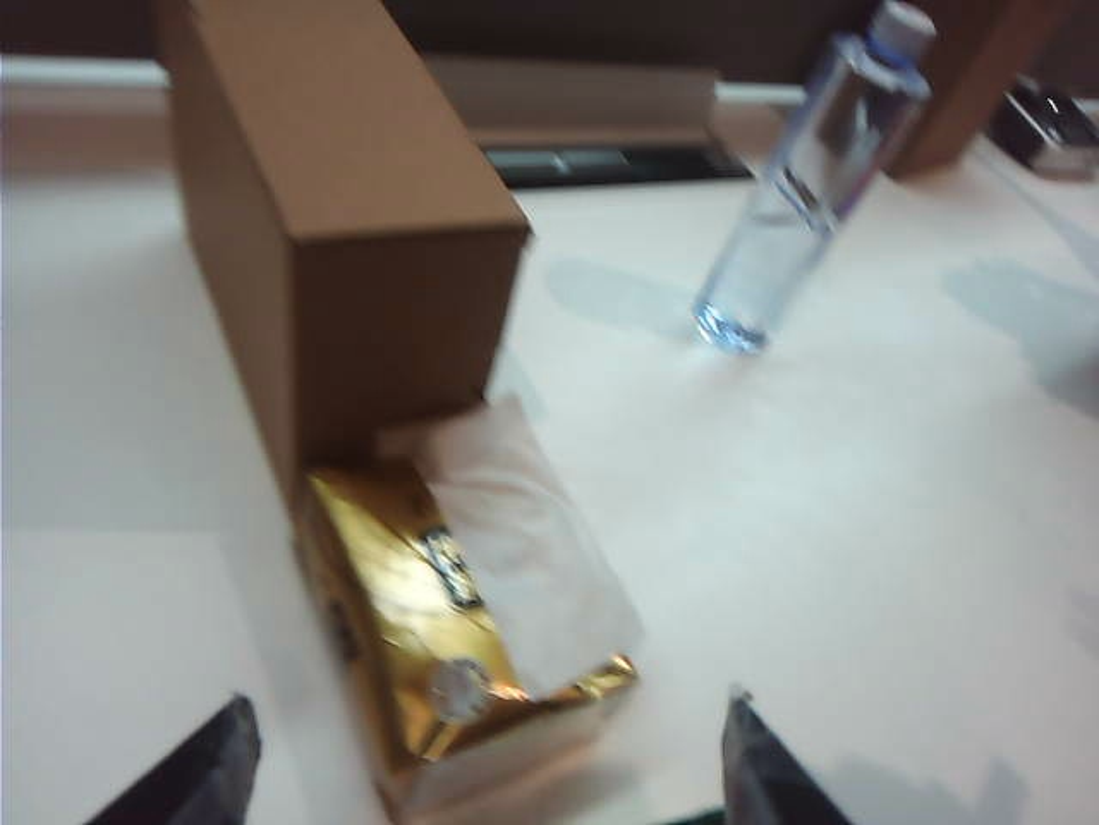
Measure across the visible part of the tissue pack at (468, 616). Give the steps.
Real size: about 12.3 cm
Opposite edges: (424, 485), (520, 770)
Apparent size = sqrt((520 - 424)^2 + (770 - 485)^2) = 301 px
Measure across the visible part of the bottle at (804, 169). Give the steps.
Real size: about 5.9 cm
Opposite edges: (772, 152), (857, 199)
Apparent size = sqrt((857 - 772)^2 + (199 - 152)^2) = 97 px
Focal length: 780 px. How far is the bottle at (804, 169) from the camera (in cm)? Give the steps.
Distance from the camera = focal length * real size / apparent size = 780 * 5.9 / 97 = 47.4 cm
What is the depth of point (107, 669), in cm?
31.4
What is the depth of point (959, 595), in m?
0.480
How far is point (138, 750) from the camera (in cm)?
29.8
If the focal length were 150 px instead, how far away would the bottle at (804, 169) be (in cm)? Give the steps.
Distance from the camera = focal length * real size / apparent size = 150 * 5.9 / 97 = 9.1 cm
